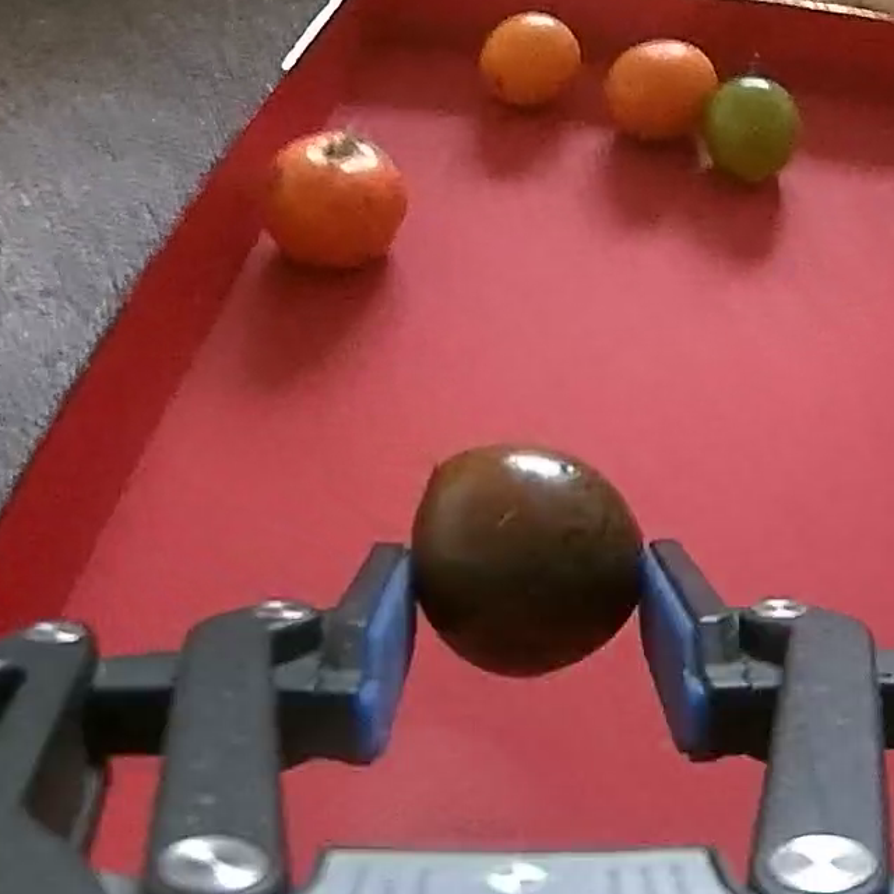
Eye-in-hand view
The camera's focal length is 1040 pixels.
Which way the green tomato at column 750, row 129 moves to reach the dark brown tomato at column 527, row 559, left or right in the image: left.
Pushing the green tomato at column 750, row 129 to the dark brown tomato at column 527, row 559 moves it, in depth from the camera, closer
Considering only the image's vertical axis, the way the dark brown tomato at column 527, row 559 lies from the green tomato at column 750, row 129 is down.
